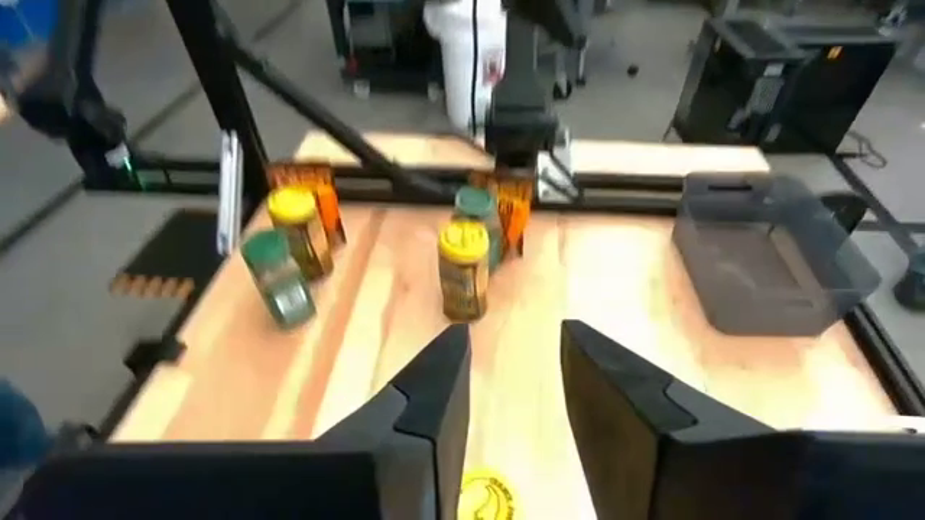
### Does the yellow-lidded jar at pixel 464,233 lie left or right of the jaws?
Left.

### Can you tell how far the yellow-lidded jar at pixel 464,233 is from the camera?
Approx. 17.9 inches.

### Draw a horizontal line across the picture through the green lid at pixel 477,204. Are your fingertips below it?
Yes.

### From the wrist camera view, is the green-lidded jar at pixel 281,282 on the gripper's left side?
Yes.

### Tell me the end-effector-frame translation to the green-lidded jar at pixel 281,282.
Left 7.7 inches / down 5.0 inches / forward 13.1 inches.

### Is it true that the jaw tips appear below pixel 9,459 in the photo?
No.

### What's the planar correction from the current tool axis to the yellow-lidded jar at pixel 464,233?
Left 0.5 inches / down 3.1 inches.

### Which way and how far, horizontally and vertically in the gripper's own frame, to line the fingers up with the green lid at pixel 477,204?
Right 0.1 inches / down 2.3 inches.

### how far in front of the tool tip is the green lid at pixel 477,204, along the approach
Approx. 15.0 inches.

